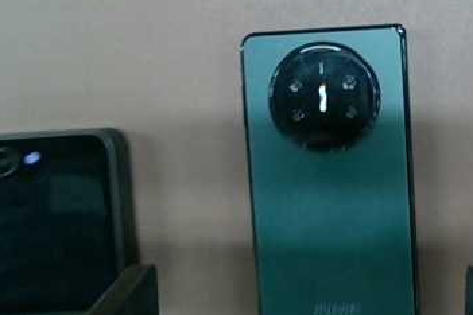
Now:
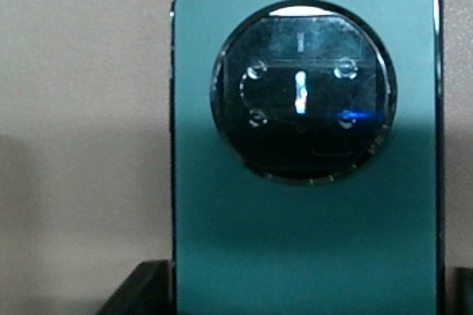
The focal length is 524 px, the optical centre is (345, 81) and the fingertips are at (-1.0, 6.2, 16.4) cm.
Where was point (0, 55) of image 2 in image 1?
[131, 82]
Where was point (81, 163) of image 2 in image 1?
[187, 147]
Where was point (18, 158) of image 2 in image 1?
[147, 145]
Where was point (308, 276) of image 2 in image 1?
[333, 208]
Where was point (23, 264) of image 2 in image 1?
[155, 211]
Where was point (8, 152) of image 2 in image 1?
[141, 142]
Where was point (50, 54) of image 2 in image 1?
[163, 80]
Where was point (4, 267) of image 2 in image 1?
[144, 213]
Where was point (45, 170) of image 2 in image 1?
[165, 152]
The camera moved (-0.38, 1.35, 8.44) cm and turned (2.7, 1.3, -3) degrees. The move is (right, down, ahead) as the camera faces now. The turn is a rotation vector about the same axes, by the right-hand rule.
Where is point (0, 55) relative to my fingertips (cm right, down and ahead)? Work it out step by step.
Same point in image 1: (131, 82)
Lens distortion: small
Corrected for the turn = (131, 82) rotated by (-2.7, -1.3, 3) degrees = (116, 95)
Parallax in x = 116 - 0 = 116 px
Pixels from centre = 116 - 345 = -229 px
Depth = (focal length · move right - pixels from centre · move ahead) / parallax = (524 · (-0.38) - (-229) · 8.44) / 116 = (-199.12 - (-1932.76)) / 116 = 1733.64 / 116 = 14.9 cm
Right of the camera = (x - centre x) · depth / focal length = (0 - 345) · 14.9 / 524 = -9.8 cm
Down from the camera = (y - centre y) · depth / focal length = (55 - 81) · 14.9 / 524 = -0.7 cm
Offset = (right, down, depth) - fingertips = (-9.8, -0.7, 14.9) - (-1.0, 6.2, 16.4) = (-8.8, -6.9, -1.5) cm
Between the fingers? no
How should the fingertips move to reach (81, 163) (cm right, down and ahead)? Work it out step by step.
Same point in image 1: (187, 147)
Lens distortion: small
Corrected for the turn = (187, 147) rotated by (-2.7, -1.3, 3) degrees = (169, 164)
Parallax in x = 169 - 81 = 88 px
Pixels from centre = 169 - 345 = -176 px
Depth = (focal length · move right - pixels from centre · move ahead) / parallax = (524 · (-0.38) - (-176) · 8.44) / 88 = (-199.12 - (-1485.44)) / 88 = 1286.32 / 88 = 14.6 cm
Right of the camera = (x - centre x) · depth / focal length = (81 - 345) · 14.6 / 524 = -7.4 cm
Down from the camera = (y - centre y) · depth / focal length = (163 - 81) · 14.6 / 524 = 2.3 cm
Offset = (right, down, depth) - fingertips = (-7.4, 2.3, 14.6) - (-1.0, 6.2, 16.4) = (-6.4, -3.9, -1.8) cm
Between the fingers? no
